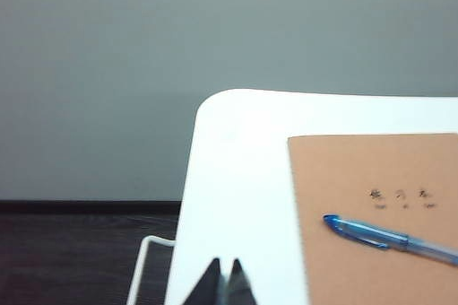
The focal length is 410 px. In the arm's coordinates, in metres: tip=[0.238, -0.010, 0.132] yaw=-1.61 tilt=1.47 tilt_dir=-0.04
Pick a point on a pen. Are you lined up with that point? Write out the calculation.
Pen: at (422, 248)
Spot straight below the gripper: below the image
Offset right in the image ≈ 0.124 m
Offset up in the image ≈ 0.145 m
Image right, in the arm's axes = (cos(yaw), sin(yaw)) = (cos(-1.61), sin(-1.61)) = (-0.039, -0.999)
Image up, in the arm's axes = (-sin(yaw), cos(yaw)) = (0.999, -0.039)
Move = offset right × image right + offset up × image up = 0.124 × (-0.039, -0.999) + 0.145 × (0.999, -0.039) = (0.140, -0.130) m
Target = tip + move = (0.238, -0.010) + (0.140, -0.130) = (0.378, -0.140) m
Length of the move = √(0.140² + (-0.130)²) = 0.191 m
Lined up (within 0.02 m)? 0.191 ≥ 0.02, so no
